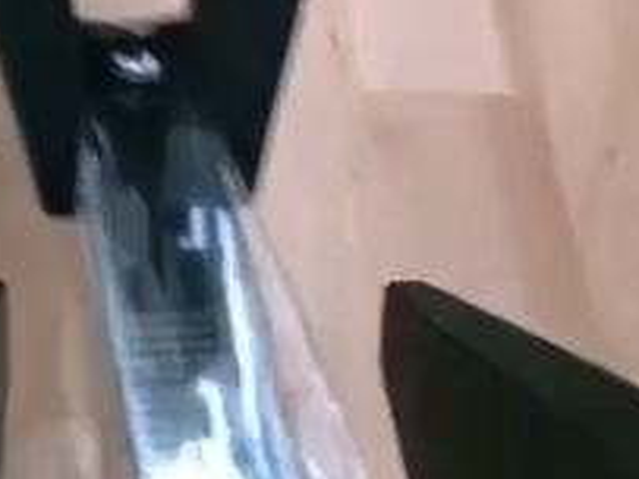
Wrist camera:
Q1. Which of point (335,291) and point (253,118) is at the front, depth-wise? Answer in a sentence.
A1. I'd say point (253,118).

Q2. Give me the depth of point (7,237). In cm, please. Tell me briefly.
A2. Looks like 23.2 cm.

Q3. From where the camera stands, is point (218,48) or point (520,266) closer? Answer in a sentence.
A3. The nearer one is point (218,48).

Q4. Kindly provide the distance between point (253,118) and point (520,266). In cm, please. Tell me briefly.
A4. Somewhere around 14.9 cm.

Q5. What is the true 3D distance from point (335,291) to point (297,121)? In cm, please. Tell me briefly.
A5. Estimated: 4.9 cm.

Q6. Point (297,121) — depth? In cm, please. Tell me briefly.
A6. 26.3 cm, roughly.

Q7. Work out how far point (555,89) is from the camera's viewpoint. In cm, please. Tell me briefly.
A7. Approximately 28.2 cm.

